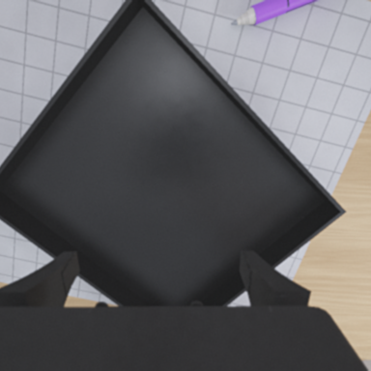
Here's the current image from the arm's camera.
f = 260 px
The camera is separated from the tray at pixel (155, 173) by 10 in.
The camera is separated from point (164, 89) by 9 in.
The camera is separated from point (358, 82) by 9 in.
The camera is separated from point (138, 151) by 9 in.
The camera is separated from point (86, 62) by 8 in.
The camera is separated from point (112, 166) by 10 in.
